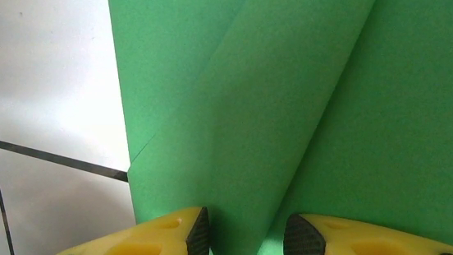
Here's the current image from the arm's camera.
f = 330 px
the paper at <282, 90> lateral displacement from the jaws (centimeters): 0.5 to the right
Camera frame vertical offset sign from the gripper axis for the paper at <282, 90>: up
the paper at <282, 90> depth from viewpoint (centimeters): 7.3
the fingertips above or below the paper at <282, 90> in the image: below
